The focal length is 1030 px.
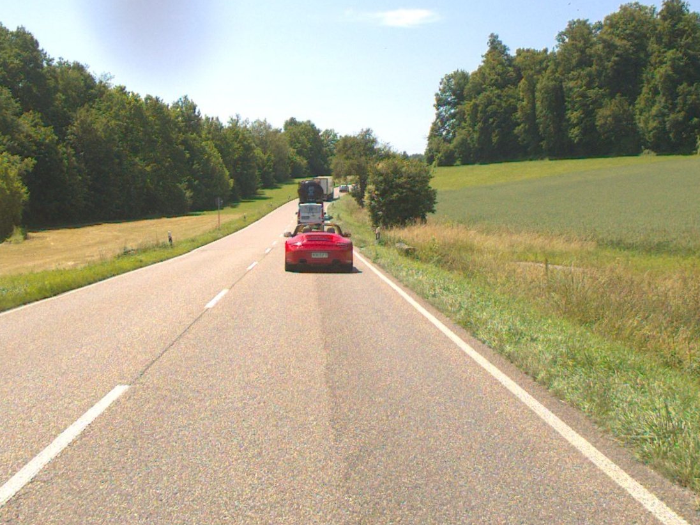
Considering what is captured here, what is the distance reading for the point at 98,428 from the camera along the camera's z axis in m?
7.67

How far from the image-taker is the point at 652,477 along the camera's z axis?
6348 millimetres

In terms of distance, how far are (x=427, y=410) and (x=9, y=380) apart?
439cm

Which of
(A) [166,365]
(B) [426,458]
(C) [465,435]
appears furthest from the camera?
(A) [166,365]

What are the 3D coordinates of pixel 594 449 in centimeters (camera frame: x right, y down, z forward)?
(166, 121, 711)

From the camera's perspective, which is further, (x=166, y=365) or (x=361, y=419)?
(x=166, y=365)

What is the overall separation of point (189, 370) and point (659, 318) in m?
10.1

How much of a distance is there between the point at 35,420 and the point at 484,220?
236 ft

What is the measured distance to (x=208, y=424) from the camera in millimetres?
7760

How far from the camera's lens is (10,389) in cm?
963

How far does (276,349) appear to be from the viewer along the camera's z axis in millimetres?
12228

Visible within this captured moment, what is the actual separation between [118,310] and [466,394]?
1016 centimetres

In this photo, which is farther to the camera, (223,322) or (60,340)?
(223,322)

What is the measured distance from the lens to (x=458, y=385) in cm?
962

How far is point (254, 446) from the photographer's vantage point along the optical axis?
23.1 feet

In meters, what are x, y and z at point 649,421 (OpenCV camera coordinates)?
(2.07, 1.05, 7.23)

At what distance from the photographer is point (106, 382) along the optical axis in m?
9.78

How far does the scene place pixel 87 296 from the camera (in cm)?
2167

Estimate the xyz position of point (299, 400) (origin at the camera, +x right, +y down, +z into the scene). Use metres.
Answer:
(-0.43, 1.11, 8.83)

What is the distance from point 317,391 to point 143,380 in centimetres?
180

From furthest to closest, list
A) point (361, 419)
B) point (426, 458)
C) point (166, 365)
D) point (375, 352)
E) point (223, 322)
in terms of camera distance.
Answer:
point (223, 322) → point (375, 352) → point (166, 365) → point (361, 419) → point (426, 458)

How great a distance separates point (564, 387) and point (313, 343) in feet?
13.8

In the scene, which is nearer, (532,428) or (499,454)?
(499,454)
